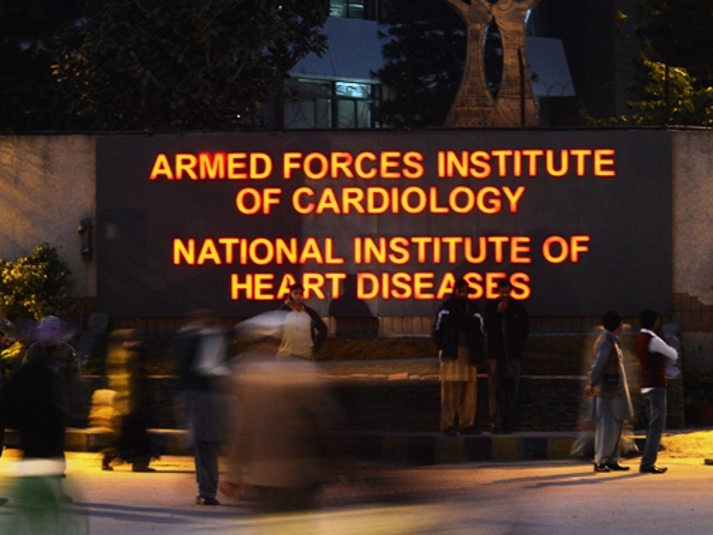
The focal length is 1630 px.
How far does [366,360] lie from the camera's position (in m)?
23.6

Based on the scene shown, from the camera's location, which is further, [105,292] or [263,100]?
[263,100]

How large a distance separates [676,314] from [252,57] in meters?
9.43

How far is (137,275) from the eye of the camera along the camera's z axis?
24132 millimetres

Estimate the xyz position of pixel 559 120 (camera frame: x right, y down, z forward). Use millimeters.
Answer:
(5647, -4077, 45734)

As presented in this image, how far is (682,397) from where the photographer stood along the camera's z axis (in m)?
22.0

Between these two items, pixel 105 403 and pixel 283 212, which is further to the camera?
pixel 283 212

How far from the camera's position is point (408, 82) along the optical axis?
154ft

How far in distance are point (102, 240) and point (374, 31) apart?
2501cm

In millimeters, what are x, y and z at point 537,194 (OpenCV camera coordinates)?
(2633, -1068, 23935)

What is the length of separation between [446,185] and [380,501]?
602 inches

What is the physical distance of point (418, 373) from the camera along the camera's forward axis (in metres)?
22.8

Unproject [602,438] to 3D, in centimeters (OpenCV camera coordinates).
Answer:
(271, 189, 1804)

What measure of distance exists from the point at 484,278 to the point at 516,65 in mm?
4098

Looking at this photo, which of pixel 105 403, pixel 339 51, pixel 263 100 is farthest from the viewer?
pixel 339 51

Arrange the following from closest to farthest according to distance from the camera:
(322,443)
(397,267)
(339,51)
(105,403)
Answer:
(322,443)
(105,403)
(397,267)
(339,51)

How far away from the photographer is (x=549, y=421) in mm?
21062

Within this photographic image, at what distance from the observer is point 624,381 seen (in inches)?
709

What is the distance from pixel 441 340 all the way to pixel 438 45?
91.3 ft

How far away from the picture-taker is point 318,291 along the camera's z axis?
23954 mm

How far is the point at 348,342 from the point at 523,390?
345 cm

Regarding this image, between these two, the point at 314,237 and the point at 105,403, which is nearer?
the point at 105,403

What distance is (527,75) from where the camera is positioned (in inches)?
1025
